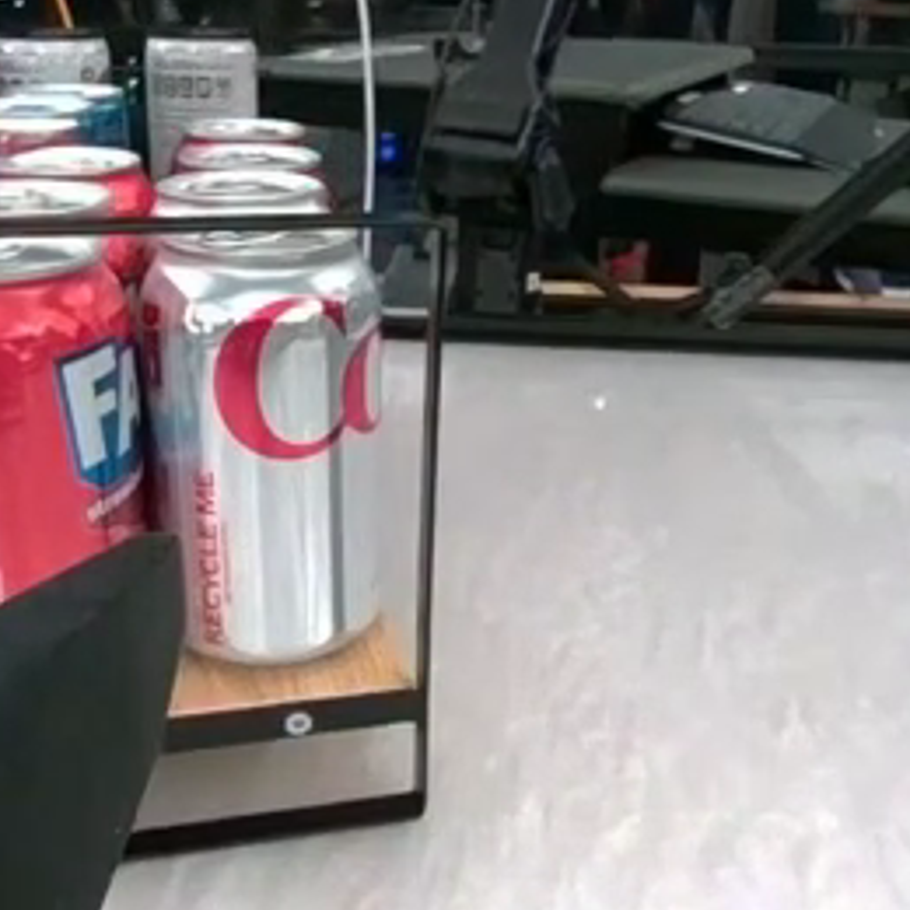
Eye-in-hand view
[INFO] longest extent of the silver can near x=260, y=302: 120 mm
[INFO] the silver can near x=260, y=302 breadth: 59 mm
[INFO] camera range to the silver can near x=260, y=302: 282 mm
